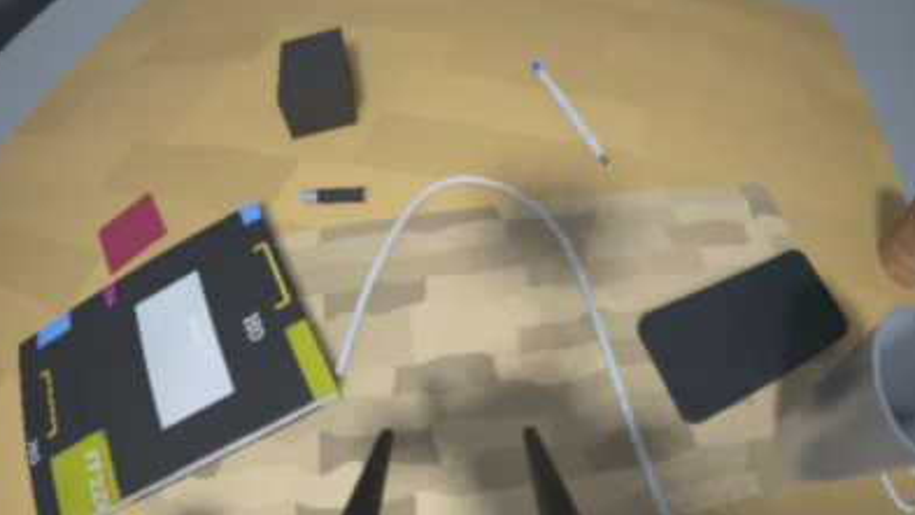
quick check: the book left or right of the tool tip
left
Under 10 cm from my fingertips to the phone? Answer yes or no.
No
How far should you strafe to line up with the pencil (centimeters)? No need to be exact. Just the number. Use signs: + is right.
9
